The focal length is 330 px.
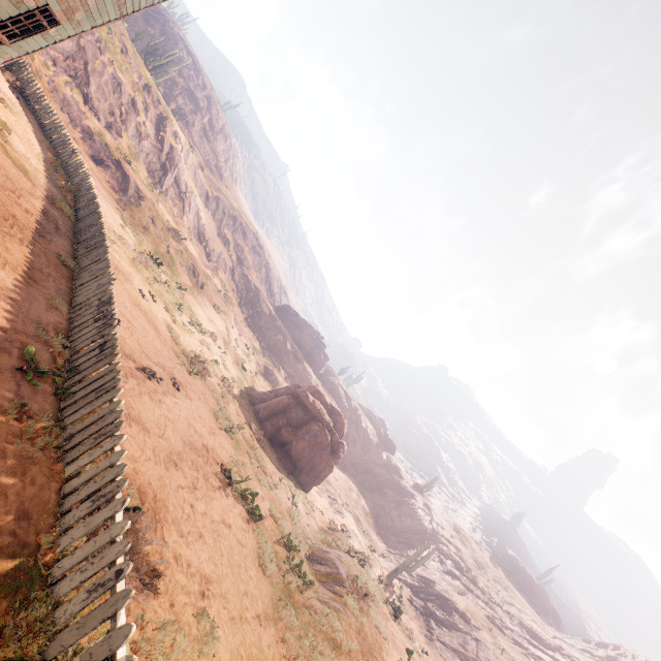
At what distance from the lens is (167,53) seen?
37.3 m

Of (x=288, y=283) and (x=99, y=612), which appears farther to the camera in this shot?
(x=288, y=283)

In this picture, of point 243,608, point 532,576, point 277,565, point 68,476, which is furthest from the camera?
point 532,576

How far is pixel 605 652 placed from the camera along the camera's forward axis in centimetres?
4384

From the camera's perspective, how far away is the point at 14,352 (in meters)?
5.17

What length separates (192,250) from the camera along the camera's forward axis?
107ft

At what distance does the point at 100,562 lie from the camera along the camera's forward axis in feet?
10.9

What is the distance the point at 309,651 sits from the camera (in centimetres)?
723

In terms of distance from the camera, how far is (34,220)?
28.9 feet

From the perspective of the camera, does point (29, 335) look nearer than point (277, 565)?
Yes

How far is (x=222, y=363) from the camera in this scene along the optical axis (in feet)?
74.3

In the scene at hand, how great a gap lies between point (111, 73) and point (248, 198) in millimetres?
51041

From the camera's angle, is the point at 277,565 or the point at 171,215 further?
the point at 171,215

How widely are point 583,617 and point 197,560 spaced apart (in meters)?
106

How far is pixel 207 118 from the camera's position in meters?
57.6

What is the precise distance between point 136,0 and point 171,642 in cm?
1530

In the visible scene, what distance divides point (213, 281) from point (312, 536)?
2498 cm

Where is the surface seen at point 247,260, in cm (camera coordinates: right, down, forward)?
(-1309, -1098, 5203)

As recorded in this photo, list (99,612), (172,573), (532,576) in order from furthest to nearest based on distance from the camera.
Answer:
(532,576) > (172,573) > (99,612)

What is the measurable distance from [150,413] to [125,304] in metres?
5.70

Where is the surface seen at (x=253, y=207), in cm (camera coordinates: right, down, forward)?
(-1819, -2917, 7812)

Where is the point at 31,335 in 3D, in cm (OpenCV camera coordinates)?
(-526, 8, 582)

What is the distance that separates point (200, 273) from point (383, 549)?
3582 cm
